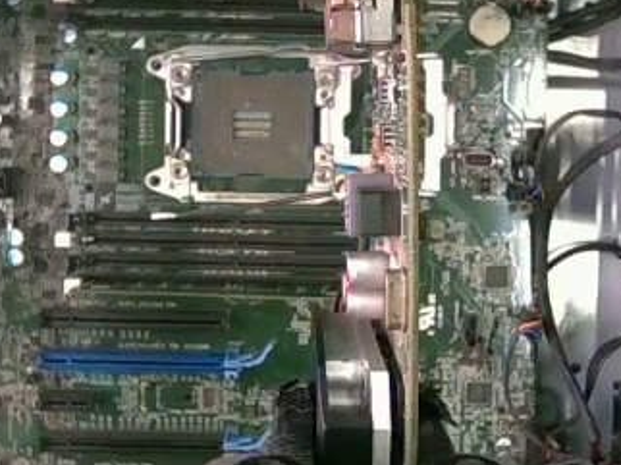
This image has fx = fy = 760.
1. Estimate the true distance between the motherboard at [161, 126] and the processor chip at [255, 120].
4.5 cm.
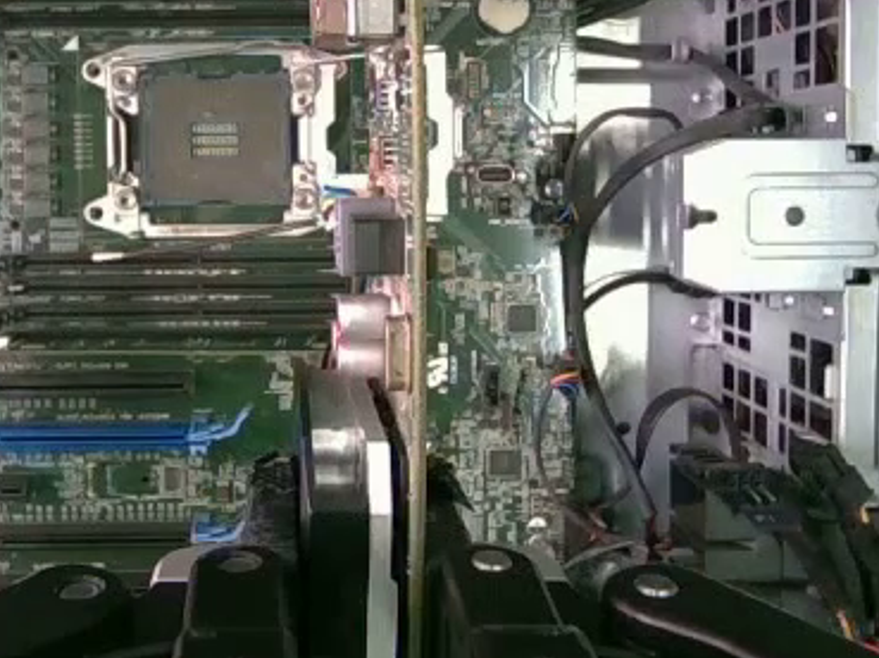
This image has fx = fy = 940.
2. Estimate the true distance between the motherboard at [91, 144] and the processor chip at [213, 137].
4.7 cm.
